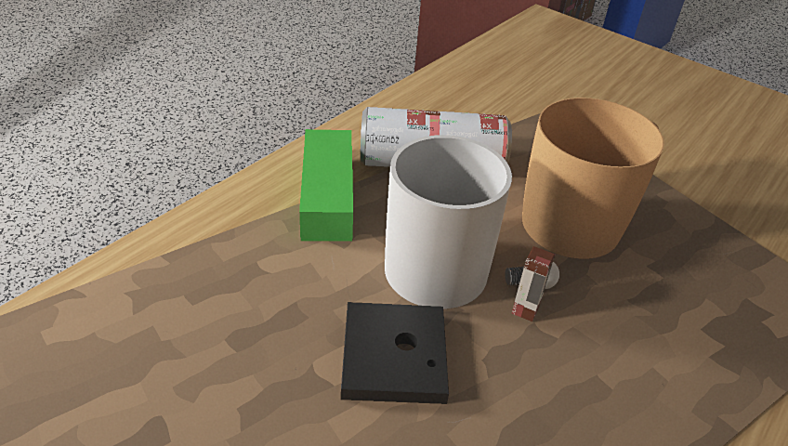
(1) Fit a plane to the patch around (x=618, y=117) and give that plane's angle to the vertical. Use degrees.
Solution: around 0°
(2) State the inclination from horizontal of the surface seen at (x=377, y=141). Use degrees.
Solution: around 65°
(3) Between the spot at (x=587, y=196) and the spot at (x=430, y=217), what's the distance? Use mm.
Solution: around 136 mm
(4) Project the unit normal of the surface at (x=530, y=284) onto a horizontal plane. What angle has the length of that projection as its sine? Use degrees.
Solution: around 90°
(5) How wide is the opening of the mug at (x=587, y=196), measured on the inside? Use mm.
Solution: around 93 mm
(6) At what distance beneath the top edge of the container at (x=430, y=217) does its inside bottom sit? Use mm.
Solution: around 96 mm
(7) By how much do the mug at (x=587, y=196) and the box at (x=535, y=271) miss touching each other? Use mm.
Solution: around 60 mm
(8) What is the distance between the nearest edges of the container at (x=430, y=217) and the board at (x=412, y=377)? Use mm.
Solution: around 7 mm
